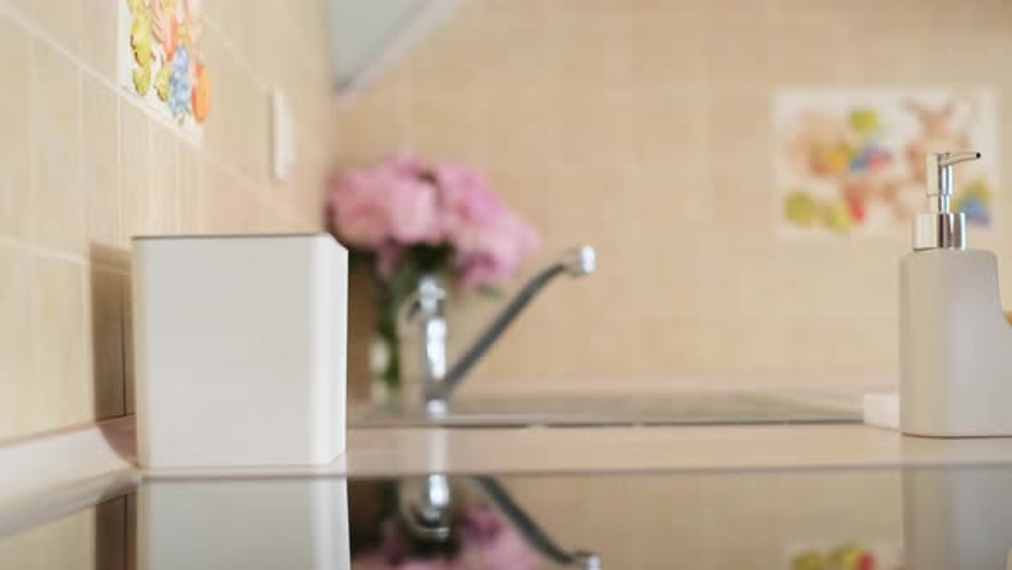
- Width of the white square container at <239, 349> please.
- 0.12 meters
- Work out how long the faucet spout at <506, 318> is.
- 0.20 meters
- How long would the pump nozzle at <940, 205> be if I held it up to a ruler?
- 0.06 meters
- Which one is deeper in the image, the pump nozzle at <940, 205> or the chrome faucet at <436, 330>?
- the chrome faucet
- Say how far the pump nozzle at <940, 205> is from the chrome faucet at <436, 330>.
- 0.72 meters
